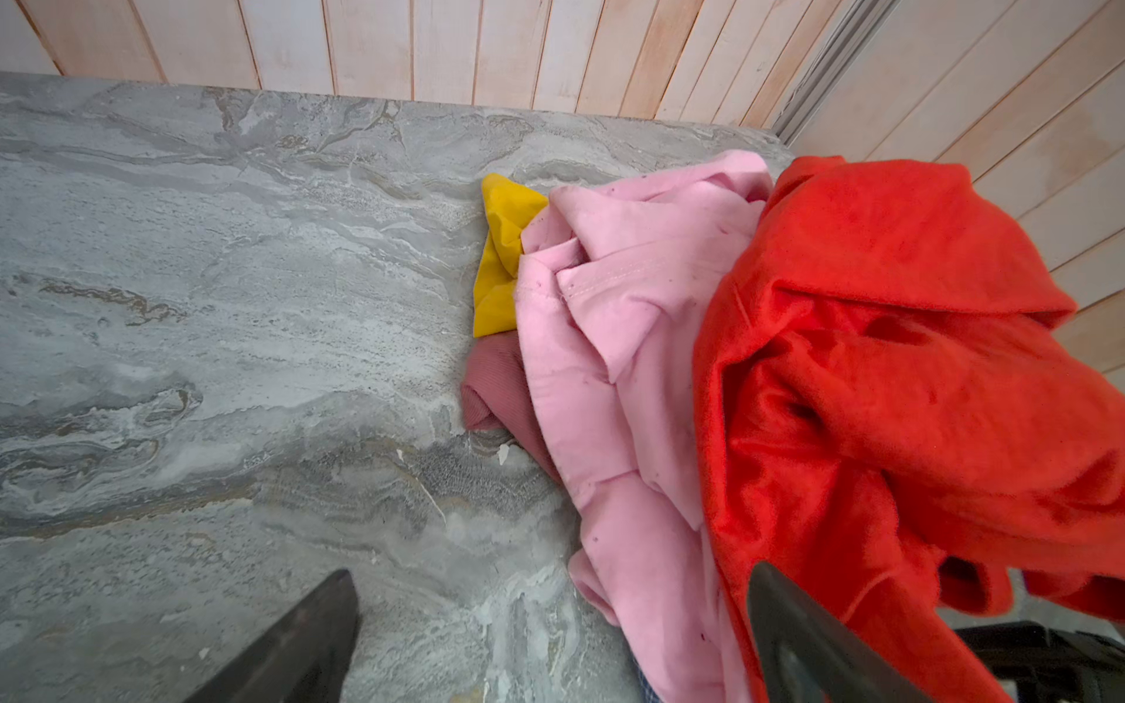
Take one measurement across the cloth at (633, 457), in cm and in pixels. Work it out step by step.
Physical size ≈ 25.1 cm
Edges: (625, 637), (646, 175)
Size in pixels = sqrt((646 - 625)^2 + (637 - 175)^2) = 462 px
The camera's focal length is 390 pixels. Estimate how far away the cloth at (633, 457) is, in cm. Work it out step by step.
Depth = focal length * physical size / size in pixels = 390 * 25.1 / 462 = 21.2 cm
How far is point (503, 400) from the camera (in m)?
0.235
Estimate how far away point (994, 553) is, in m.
0.131
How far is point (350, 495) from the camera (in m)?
0.216
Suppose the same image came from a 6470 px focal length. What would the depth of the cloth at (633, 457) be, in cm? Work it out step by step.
Depth = focal length * physical size / size in pixels = 6470 * 25.1 / 462 = 351.5 cm
